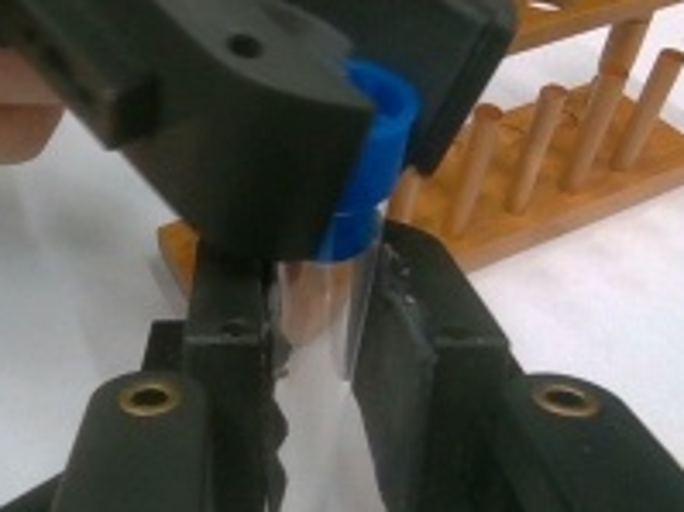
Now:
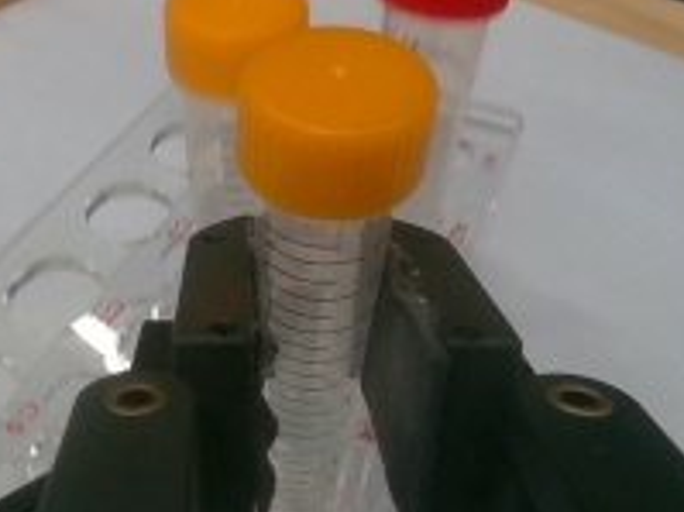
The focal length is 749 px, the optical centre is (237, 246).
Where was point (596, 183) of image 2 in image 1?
out of view
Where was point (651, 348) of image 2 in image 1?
out of view
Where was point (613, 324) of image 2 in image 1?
out of view
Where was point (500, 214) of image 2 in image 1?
out of view
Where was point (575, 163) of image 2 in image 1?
out of view
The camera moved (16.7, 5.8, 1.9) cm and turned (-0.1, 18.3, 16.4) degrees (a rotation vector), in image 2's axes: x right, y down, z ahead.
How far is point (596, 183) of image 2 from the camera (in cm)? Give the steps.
Same point in image 1: out of view, so can't triangulate
Depth ≈ 26.2 cm
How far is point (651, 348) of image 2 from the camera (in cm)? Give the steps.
Same point in image 1: out of view, so can't triangulate
Depth ≈ 21.2 cm
